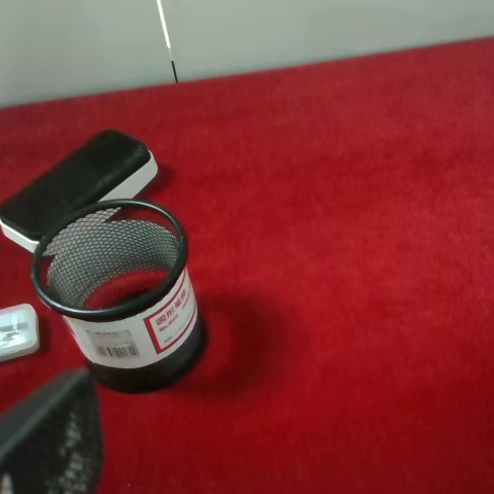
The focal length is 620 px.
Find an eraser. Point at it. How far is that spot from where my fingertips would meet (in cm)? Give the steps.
Where the fingertips would meet: at (338, 409), depth ≈ 12.0 cm
Eraser: at (74, 185), depth ≈ 49.7 cm
Forward = object depth − fingertip depth = 49.7 − 12.0 = 37.7 cm
Right of the fingertips ≈ -19.5 cm
Down from the fingertips ≈ -8.2 cm
Total distance = √(forward² + right² + down²) = √(37.7² + (-19.5)² + (-8.2)²) = 43.2 cm
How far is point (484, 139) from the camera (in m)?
0.567
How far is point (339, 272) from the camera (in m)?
0.469
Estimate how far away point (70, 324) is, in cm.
36.0
